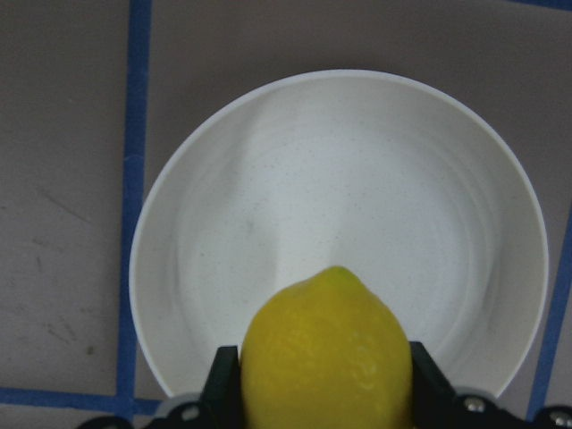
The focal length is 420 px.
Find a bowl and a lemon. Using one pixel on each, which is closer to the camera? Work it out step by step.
Bowl: pixel (362, 170), depth ≈ 20.8 cm
Lemon: pixel (326, 352), depth ≈ 13.1 cm
Depths: 13.1 < 20.8
Answer: lemon
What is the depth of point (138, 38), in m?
0.195
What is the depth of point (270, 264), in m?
0.214
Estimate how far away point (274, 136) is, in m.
0.198
